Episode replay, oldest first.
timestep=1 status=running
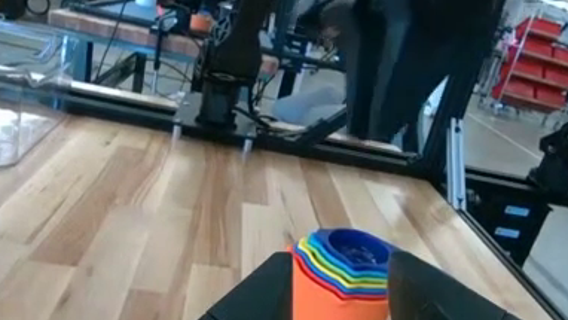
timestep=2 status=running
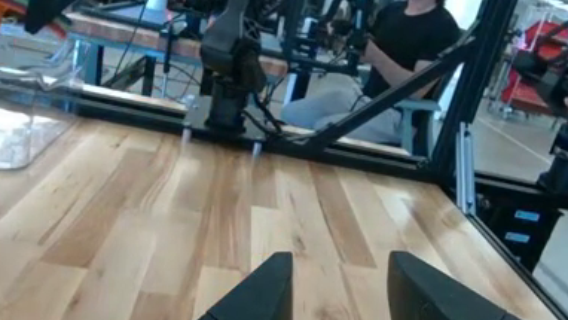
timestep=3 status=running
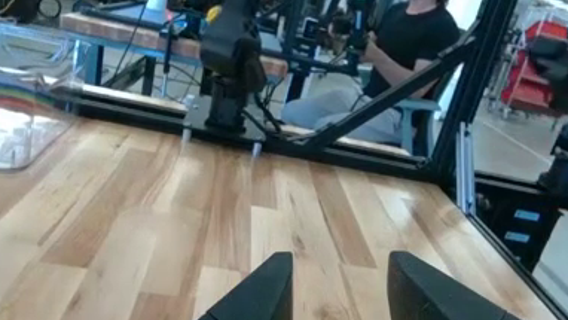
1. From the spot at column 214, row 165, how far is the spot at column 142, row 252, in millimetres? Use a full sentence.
A string stretched from the spot at column 214, row 165 to the spot at column 142, row 252 would measure 247 mm.
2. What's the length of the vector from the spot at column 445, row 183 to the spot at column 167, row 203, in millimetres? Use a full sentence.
The distance from the spot at column 445, row 183 to the spot at column 167, row 203 is 477 mm.
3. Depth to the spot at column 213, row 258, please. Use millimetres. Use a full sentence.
Measured from the camera, the spot at column 213, row 258 is 441 mm away.
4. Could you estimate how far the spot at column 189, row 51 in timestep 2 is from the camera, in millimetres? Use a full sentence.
The z-distance from the camera to the spot at column 189, row 51 in timestep 2 is 1859 mm.
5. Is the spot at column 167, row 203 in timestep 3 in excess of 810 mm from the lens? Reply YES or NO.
NO
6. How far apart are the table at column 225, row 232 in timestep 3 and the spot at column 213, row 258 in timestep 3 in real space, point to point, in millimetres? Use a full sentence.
A straight line from the table at column 225, row 232 in timestep 3 to the spot at column 213, row 258 in timestep 3 would be 54 mm long.
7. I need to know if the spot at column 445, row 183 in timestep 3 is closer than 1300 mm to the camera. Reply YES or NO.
YES
